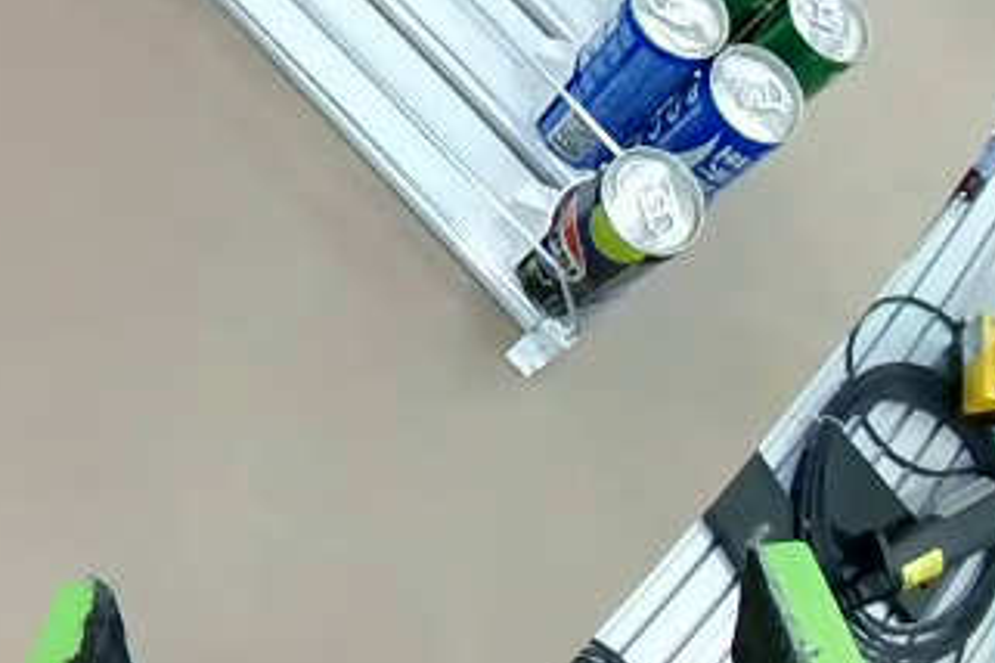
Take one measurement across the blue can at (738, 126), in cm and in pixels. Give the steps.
Real span ≈ 4.7 cm
Edge pixels: (695, 81), (763, 153)
Span in the image = sqrt((763 - 695)^2 + (153 - 81)^2) = 99 px
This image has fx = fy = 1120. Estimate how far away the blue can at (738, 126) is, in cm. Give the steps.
Distance = focal length * real span / span in the image = 1120 * 4.7 / 99 = 53.2 cm
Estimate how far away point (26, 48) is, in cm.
58.3
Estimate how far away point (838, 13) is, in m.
0.529
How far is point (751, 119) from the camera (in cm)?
49.5
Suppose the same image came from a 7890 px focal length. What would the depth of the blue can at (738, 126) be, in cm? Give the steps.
Distance = focal length * real span / span in the image = 7890 * 4.7 / 99 = 374.6 cm
